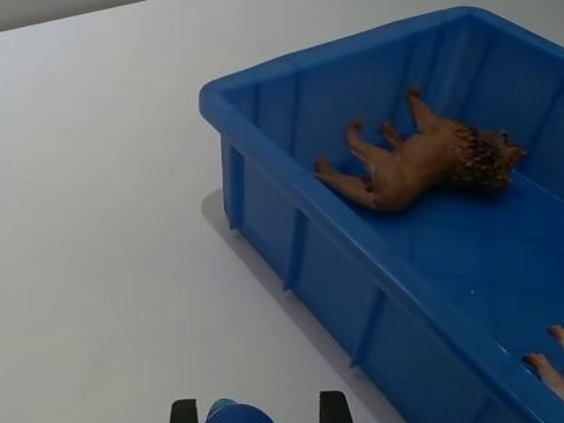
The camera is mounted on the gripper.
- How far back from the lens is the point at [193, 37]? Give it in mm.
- About 413mm from the camera.
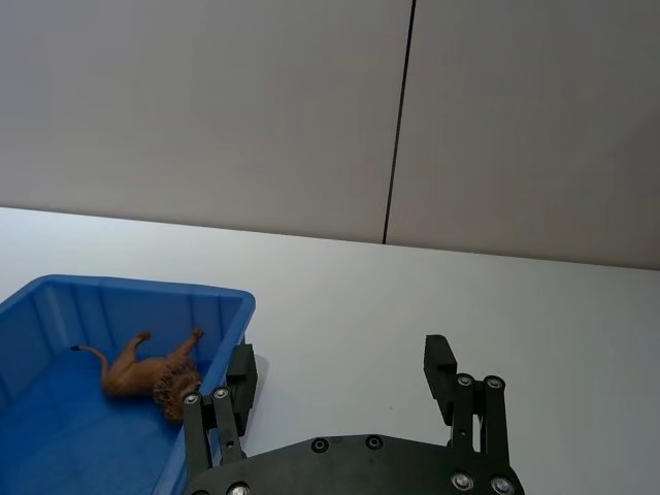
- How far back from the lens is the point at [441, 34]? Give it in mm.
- About 451mm from the camera.
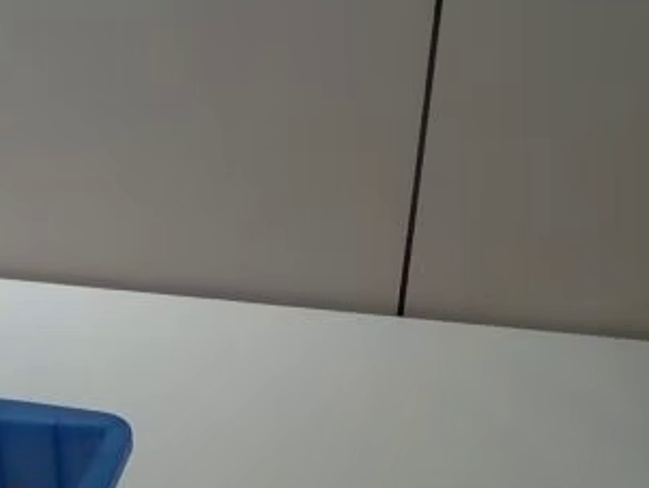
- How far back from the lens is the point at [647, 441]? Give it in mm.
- About 456mm from the camera.
